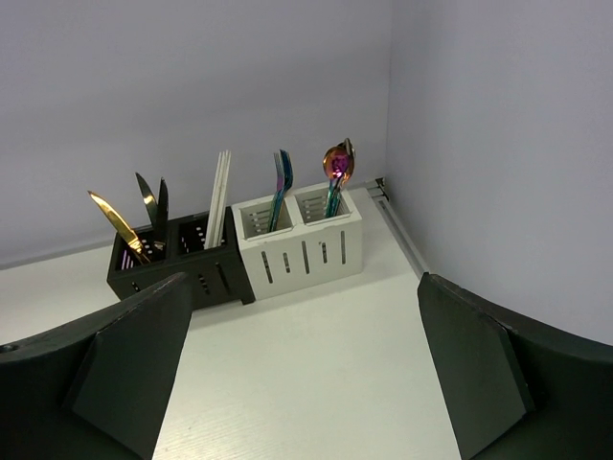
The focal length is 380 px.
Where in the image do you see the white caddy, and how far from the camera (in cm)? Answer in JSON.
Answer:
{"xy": [302, 244], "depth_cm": 56.6}

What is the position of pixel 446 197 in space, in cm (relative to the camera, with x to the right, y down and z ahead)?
(22.4, -4.7, 58.6)

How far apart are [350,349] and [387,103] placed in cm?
47.1

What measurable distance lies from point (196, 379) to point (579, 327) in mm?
479

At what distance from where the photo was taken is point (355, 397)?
0.502 meters

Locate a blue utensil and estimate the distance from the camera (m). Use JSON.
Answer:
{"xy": [281, 187], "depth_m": 0.604}

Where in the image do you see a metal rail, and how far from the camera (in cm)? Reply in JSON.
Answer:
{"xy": [402, 235], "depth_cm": 71.7}

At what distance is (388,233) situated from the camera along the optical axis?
0.711m

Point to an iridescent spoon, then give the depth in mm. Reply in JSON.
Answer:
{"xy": [337, 166], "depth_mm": 591}

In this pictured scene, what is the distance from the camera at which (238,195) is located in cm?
80.7

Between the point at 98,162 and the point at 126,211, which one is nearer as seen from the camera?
the point at 98,162

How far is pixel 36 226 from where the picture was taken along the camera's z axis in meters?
0.749

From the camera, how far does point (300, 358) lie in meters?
0.550

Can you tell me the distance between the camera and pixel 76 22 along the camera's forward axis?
54.2 centimetres

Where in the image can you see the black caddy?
[182,266]

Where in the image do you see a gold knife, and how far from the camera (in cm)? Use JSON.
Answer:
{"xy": [115, 223], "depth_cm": 57.1}

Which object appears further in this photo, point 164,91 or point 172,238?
point 164,91

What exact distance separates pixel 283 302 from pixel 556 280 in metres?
0.386

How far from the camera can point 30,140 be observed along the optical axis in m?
0.638

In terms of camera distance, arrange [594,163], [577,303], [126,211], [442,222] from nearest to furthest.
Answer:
[594,163], [577,303], [442,222], [126,211]

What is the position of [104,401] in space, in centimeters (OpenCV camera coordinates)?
(-4.6, 4.0, 8.7)

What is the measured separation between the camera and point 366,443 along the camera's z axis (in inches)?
18.14

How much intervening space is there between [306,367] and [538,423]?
49.8 cm
